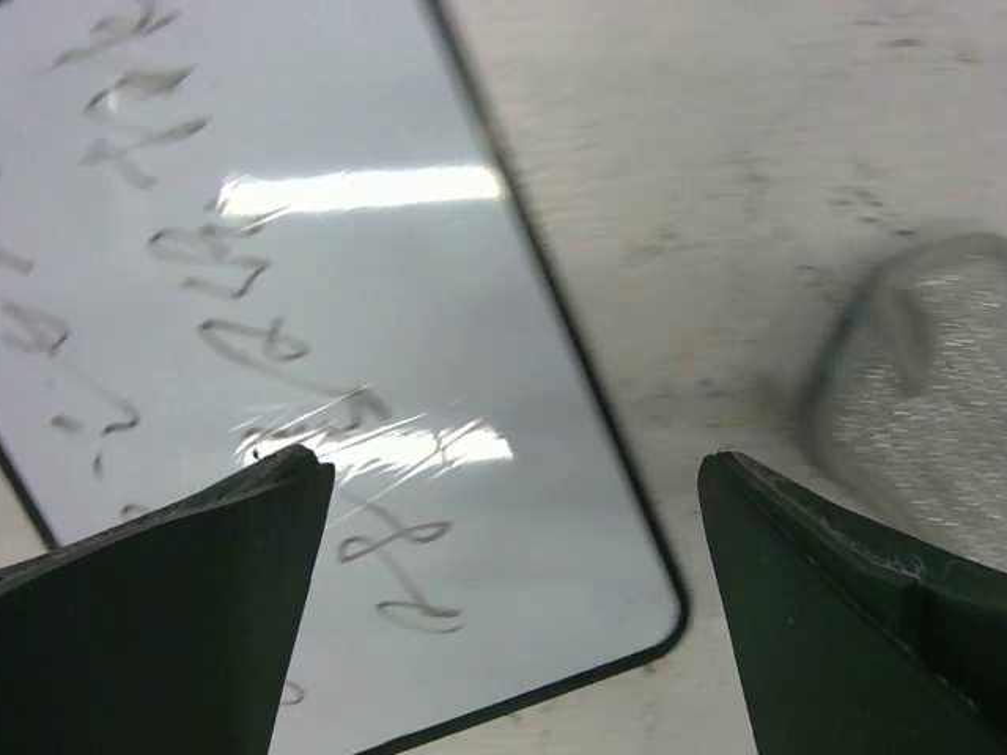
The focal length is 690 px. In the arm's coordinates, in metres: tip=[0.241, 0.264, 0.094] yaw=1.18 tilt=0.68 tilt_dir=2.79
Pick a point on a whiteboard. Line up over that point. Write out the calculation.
Whiteboard: at (257, 316)
Going straight down, the gripper lands at: (522, 379)
Offset right in the picture ≈ -0.093 m
Offset up in the picture ≈ 0.022 m
Picture right, in the arm's axes = (cos(yaw), sin(yaw)) = (cos(1.18), sin(1.18)) = (0.381, 0.925)
Picture up, in the arm's axes = (-sin(yaw), cos(yaw)) = (-0.925, 0.381)
Move = offset right × picture right + offset up × picture up = -0.093 × (0.381, 0.925) + 0.022 × (-0.925, 0.381) = (-0.056, -0.078) m
New position = tip + move = (0.241, 0.264) + (-0.056, -0.078) = (0.185, 0.186) m
Length of the move = √((-0.056)² + (-0.078)²) = 0.096 m
Lined up already (within 0.02 m)? 0.096 ≥ 0.02, so no
